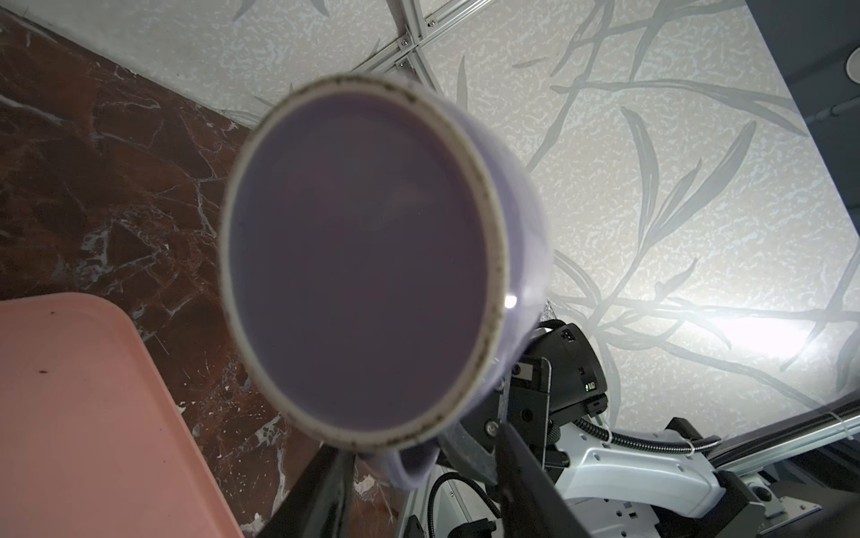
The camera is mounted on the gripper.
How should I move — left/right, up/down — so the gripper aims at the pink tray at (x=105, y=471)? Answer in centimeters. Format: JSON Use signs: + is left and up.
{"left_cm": 22.3, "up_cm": -12.5}

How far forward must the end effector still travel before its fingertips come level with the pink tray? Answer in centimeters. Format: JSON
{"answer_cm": 6.9}

